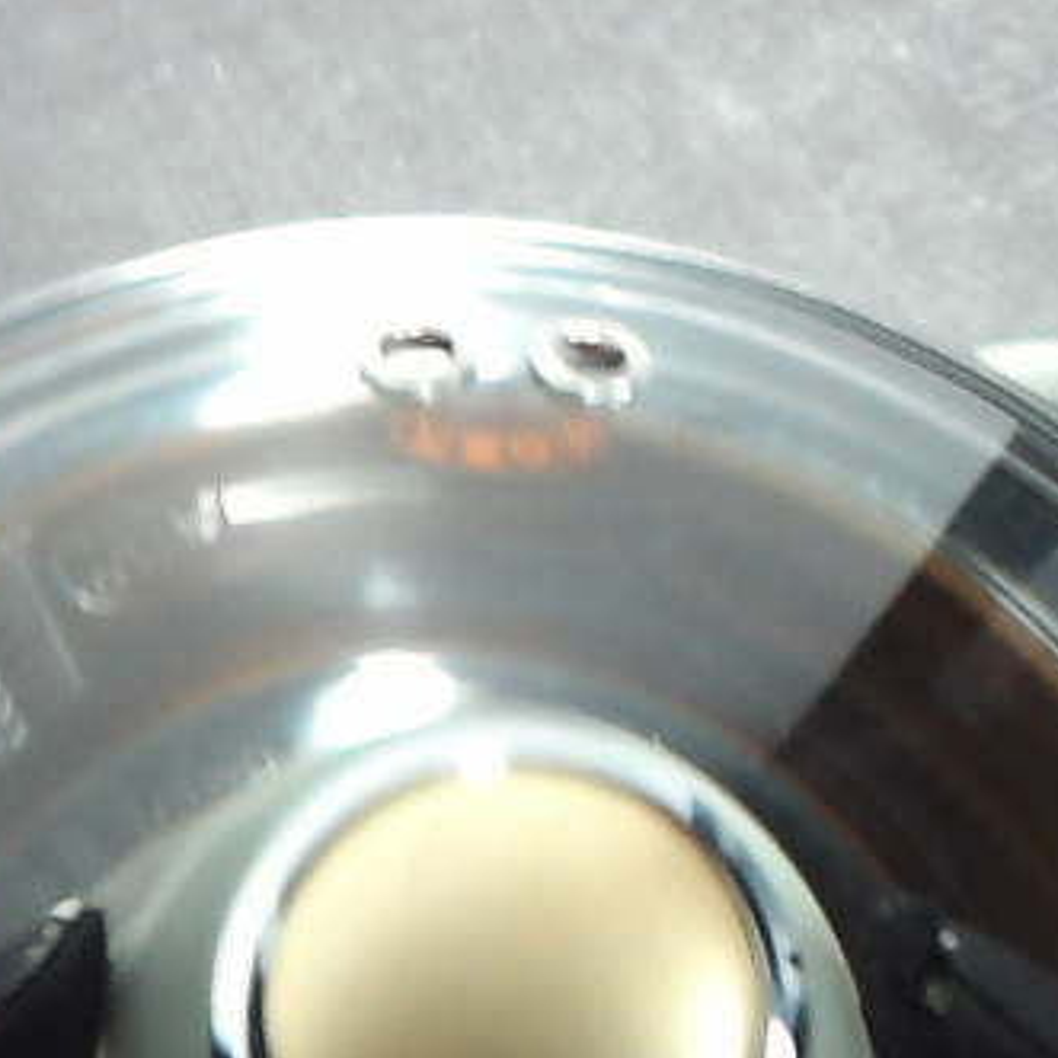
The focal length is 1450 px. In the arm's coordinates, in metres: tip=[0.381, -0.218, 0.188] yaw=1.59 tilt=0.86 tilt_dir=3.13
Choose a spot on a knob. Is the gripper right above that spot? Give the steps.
Knob: at (509, 1005)
Spot straight below the gripper: (490, 947)
Offset right in the image ≈ 0.001 m
Offset up in the image ≈ -0.010 m
Image right, in the arm's axes = (cos(yaw), sin(yaw)) = (cos(1.59), sin(1.59)) = (-0.019, 1.000)
Image up, in the arm's axes = (-sin(yaw), cos(yaw)) = (-1.000, -0.019)
Move = offset right × image right + offset up × image up = 0.001 × (-0.019, 1.000) + (-0.010) × (-1.000, -0.019) = (0.010, 0.001) m
Target = tip + move = (0.381, -0.218) + (0.010, 0.001) = (0.391, -0.217) m
Distance to move = √(0.010² + 0.001²) = 0.010 m
Lined up (within 0.02 m)? 0.010 < 0.02, so yes
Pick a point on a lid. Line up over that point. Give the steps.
Lid: at (244, 522)
Spot straight below the gripper: (490, 947)
Offset right in the image ≈ -0.033 m
Offset up in the image ≈ 0.075 m
Image right, in the arm's axes = (cos(yaw), sin(yaw)) = (cos(1.59), sin(1.59)) = (-0.019, 1.000)
Image up, in the arm's axes = (-sin(yaw), cos(yaw)) = (-1.000, -0.019)
Move = offset right × image right + offset up × image up = -0.033 × (-0.019, 1.000) + 0.075 × (-1.000, -0.019) = (-0.074, -0.034) m
Target = tip + move = (0.381, -0.218) + (-0.074, -0.034) = (0.307, -0.252) m
Distance to move = √((-0.074)² + (-0.034)²) = 0.081 m
Lined up to begin with (within 0.02 m)? 0.081 ≥ 0.02, so no
